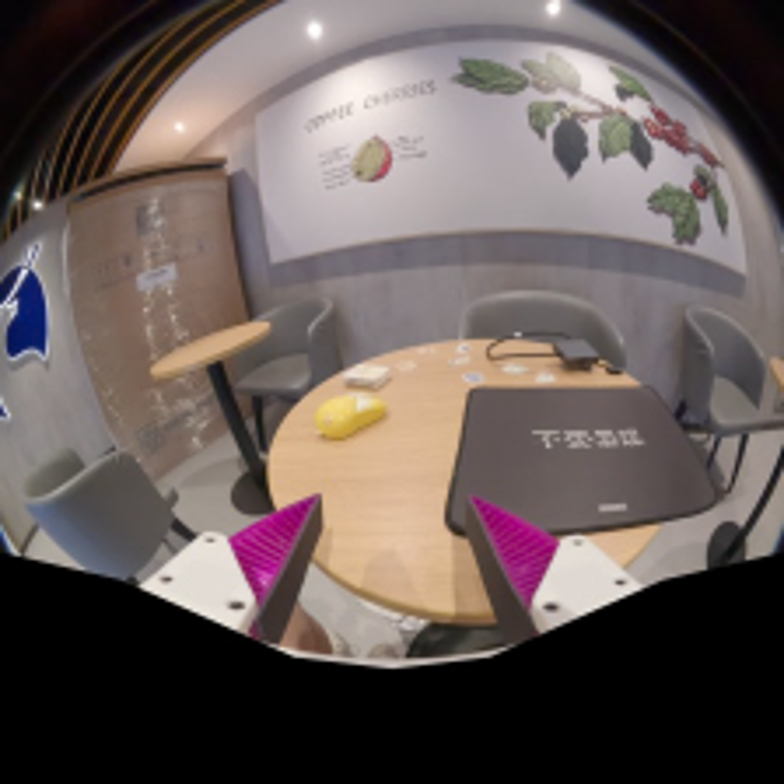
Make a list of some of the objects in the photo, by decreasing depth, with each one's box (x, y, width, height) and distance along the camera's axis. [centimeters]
gray chair: [231, 298, 112, 154], 195.6 cm
gray chair: [458, 290, 168, 78], 116.3 cm
small round wooden table: [150, 322, 120, 192], 93.0 cm
black power adapter: [553, 340, 49, 31], 42.7 cm
yellow computer mouse: [315, 392, 73, 49], 37.2 cm
small round wooden table: [270, 340, 388, 286], 28.7 cm
black mat: [444, 388, 274, 148], 27.0 cm

